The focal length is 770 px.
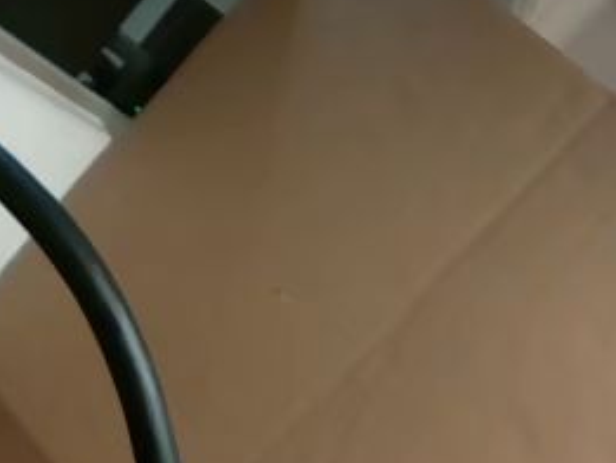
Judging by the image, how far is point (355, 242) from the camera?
0.918 m

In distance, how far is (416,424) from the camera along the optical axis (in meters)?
0.882

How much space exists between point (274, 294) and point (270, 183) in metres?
0.135

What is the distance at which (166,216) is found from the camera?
37.73 inches

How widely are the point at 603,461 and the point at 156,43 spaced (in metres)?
0.726

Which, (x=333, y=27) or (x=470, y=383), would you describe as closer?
(x=470, y=383)

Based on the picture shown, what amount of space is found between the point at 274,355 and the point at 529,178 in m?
0.345

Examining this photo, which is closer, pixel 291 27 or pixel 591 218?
pixel 591 218

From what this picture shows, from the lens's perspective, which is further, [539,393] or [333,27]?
[333,27]

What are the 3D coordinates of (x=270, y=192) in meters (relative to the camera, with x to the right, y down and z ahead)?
(-0.050, -0.047, 0.941)

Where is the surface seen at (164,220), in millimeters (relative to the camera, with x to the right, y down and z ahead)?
(-184, -13, 958)

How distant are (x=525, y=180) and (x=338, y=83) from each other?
9.36 inches

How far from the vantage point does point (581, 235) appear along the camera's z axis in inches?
34.65

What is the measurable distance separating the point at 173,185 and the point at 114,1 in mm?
277

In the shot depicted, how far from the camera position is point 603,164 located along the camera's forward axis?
0.885 meters

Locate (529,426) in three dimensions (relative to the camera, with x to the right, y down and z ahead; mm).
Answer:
(233, 211, 864)

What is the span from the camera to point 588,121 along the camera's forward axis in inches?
35.12

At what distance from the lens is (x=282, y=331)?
91.7cm

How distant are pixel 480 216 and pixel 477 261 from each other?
0.164 ft

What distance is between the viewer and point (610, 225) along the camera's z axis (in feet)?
2.875

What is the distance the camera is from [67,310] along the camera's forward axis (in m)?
0.963
